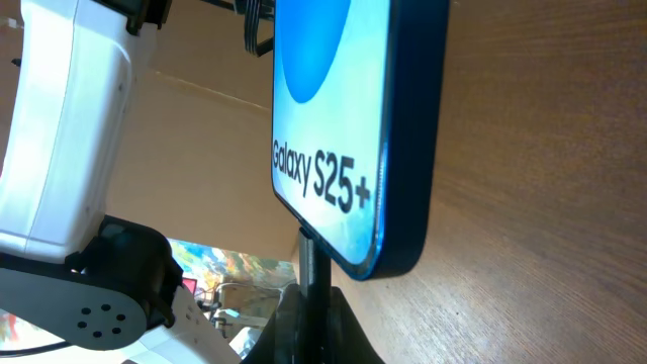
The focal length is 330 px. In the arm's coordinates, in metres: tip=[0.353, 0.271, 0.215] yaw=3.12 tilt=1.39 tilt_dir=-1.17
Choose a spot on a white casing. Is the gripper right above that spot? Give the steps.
White casing: pixel (84, 57)
Spot straight below the gripper: right of the picture
Error right in the picture ≈ -0.062 m
Error up in the picture ≈ 0.143 m
Picture right, in the arm's axes = (cos(yaw), sin(yaw)) = (cos(3.12), sin(3.12)) = (-1.000, 0.022)
Picture up, in the arm's axes = (-sin(yaw), cos(yaw)) = (-0.022, -1.000)
Move = error right × picture right + error up × picture up = -0.062 × (-1.000, 0.022) + 0.143 × (-0.022, -1.000) = (0.059, -0.144) m
Goal = tip + move = (0.353, 0.271) + (0.059, -0.144) = (0.412, 0.127) m
Length of the move = √(0.059² + (-0.144)²) = 0.156 m
Lined up (within 0.02 m)? 0.156 ≥ 0.02, so no
